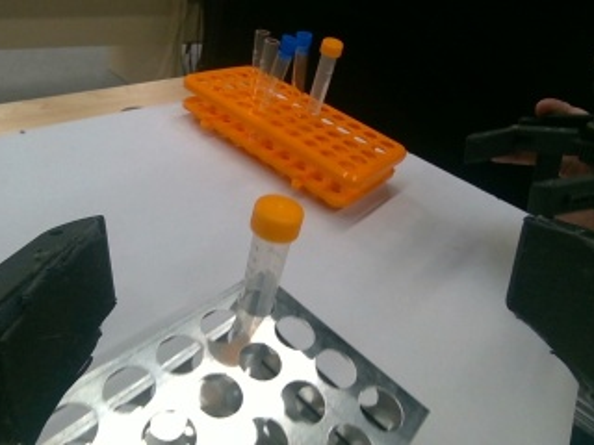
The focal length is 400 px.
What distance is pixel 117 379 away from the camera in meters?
0.145

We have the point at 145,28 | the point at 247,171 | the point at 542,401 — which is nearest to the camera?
the point at 542,401

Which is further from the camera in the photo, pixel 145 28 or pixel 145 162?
pixel 145 28

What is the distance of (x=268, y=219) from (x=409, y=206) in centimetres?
32.3

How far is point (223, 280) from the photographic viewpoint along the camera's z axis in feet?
0.971

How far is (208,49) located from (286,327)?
1544mm

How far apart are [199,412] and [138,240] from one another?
0.190 meters

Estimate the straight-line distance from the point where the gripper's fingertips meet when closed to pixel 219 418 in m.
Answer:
0.083

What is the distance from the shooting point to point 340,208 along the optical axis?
413mm

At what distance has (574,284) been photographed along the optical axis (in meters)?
0.080

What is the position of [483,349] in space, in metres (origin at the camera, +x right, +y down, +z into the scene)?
(0.141, 0.096, 0.315)

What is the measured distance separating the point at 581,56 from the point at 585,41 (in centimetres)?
2.6

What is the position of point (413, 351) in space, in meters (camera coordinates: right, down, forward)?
(0.083, 0.093, 0.296)

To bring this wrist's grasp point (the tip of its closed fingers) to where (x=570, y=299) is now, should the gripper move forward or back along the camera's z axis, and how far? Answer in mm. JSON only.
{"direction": "back", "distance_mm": 32}

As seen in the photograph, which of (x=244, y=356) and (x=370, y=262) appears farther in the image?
(x=370, y=262)

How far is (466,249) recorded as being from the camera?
41.4cm

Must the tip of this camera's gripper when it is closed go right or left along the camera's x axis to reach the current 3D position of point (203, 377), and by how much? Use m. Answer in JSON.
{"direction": "left", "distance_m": 0.038}

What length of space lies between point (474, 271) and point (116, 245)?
0.318 metres

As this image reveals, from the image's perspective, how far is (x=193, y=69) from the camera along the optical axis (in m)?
1.841

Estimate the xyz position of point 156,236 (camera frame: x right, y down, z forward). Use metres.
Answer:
(-0.112, 0.011, 0.312)

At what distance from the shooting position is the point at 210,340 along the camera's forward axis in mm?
170

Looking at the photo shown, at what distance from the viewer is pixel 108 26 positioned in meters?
1.524

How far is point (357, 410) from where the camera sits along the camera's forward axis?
0.539 ft

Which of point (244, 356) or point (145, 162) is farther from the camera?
point (145, 162)

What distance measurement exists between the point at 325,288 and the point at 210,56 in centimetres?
143.0

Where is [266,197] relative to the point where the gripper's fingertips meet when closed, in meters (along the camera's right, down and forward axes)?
(-0.014, -0.012, 0.056)

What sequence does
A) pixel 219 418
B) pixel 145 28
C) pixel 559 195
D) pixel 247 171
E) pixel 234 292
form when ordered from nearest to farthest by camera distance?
pixel 219 418 → pixel 234 292 → pixel 559 195 → pixel 247 171 → pixel 145 28
